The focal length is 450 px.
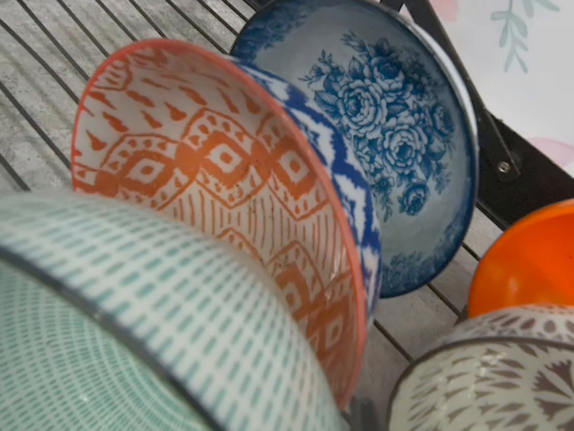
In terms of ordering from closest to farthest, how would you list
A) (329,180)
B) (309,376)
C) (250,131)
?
(309,376), (329,180), (250,131)

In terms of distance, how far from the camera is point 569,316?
0.12 m

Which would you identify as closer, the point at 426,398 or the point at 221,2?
the point at 426,398

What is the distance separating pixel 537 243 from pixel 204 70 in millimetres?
143

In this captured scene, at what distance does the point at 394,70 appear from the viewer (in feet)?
0.61

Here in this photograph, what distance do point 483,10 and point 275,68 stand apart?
0.627 feet

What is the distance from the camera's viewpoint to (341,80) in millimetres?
204

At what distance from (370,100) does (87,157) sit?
119 mm

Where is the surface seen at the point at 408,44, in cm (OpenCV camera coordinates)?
(4.7, -6.2, 16.4)

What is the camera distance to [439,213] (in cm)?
17.9

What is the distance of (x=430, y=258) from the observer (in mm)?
168

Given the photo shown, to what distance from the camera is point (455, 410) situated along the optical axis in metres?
0.17

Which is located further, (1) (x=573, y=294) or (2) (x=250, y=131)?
(1) (x=573, y=294)

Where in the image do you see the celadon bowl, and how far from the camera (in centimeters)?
(37, 360), 12.6 centimeters

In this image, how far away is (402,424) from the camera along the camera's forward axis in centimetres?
16.1

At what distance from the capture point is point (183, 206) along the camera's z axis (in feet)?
0.59

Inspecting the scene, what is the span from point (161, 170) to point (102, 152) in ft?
0.07

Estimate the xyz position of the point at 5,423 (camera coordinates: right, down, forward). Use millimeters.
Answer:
(-70, 48, 126)
